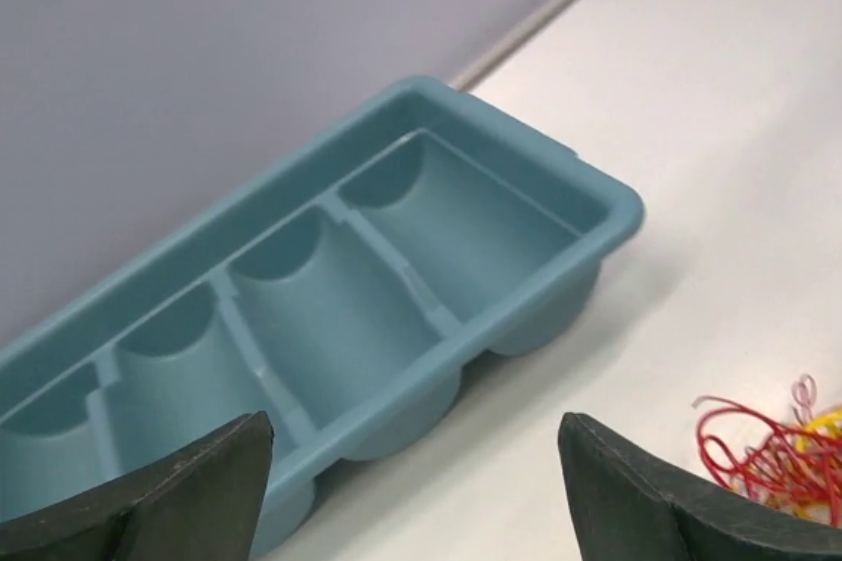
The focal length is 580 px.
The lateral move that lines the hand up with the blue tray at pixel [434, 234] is 0.5 cm to the right.
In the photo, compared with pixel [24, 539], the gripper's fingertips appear higher.
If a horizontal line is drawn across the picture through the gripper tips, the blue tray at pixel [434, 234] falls above it.
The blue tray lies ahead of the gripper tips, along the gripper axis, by 32.9 cm.
